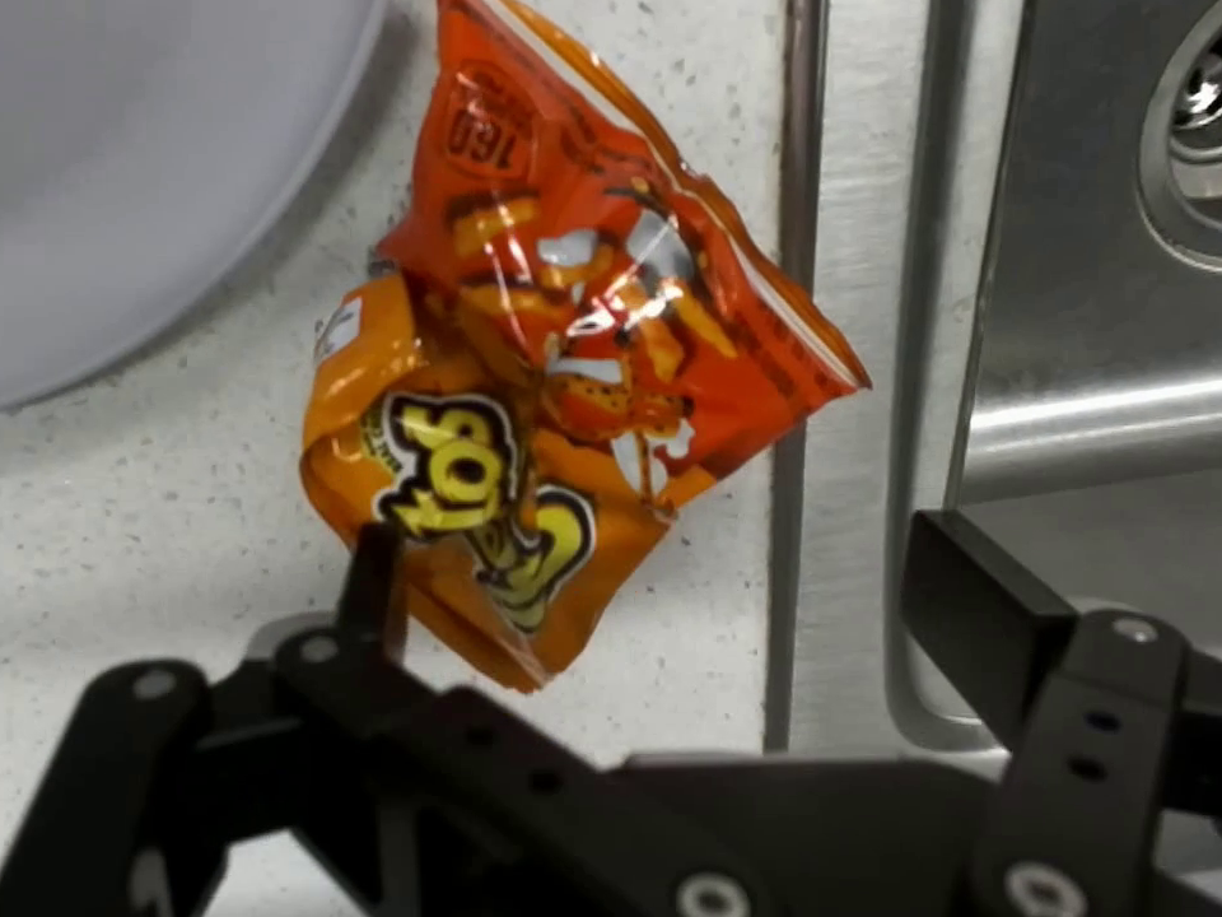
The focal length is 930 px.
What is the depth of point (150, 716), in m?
0.100
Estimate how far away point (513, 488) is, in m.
0.166
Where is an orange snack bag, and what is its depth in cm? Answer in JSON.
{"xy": [588, 352], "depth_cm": 16.0}
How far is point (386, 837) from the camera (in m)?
0.097
